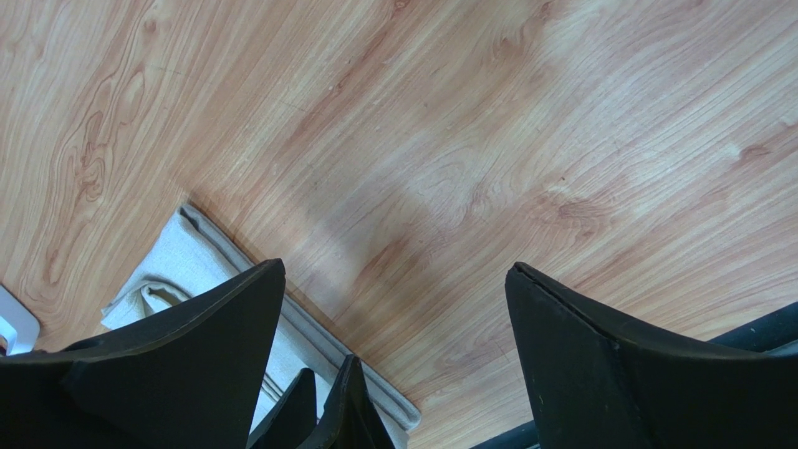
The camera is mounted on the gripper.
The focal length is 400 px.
The cloth seen at (x=195, y=259), left or right of the fingertips, and how much?
15.3 cm to the left or so.

if the hand moves 6 cm straight ahead, does it still fall short of the cloth seen at (x=195, y=259)
(Y/N)
Y

